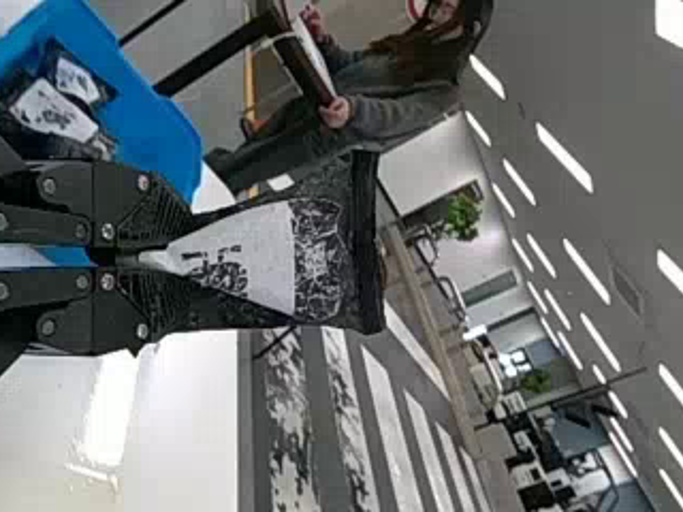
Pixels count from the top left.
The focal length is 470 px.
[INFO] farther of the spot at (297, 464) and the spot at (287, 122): spot at (297, 464)
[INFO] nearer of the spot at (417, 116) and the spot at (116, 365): spot at (116, 365)
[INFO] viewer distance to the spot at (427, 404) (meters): 5.20
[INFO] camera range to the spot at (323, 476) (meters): 2.30
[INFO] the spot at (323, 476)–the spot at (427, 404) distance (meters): 3.14
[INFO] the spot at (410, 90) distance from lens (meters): 1.60
